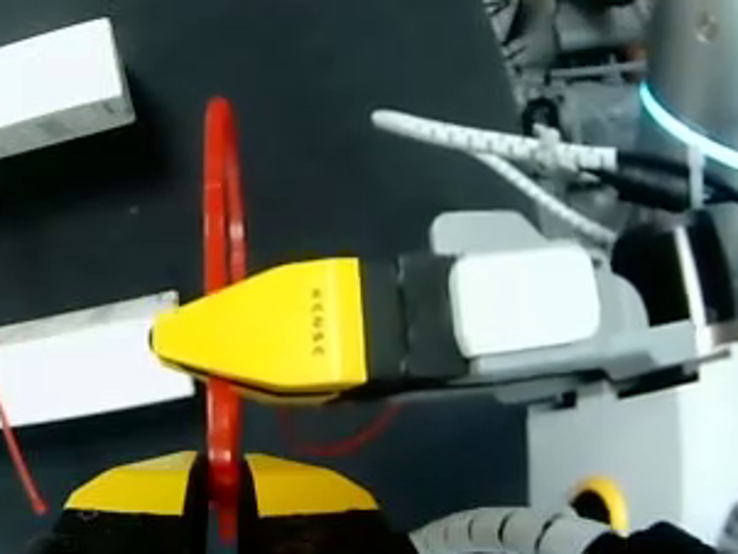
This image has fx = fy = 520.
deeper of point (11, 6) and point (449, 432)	point (449, 432)
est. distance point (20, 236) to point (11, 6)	22.8 centimeters
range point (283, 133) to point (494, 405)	37.3 centimeters
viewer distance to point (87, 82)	29.7 centimeters
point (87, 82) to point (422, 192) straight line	32.9 centimeters
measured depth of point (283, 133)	45.9 centimeters
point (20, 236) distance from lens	38.3 centimeters
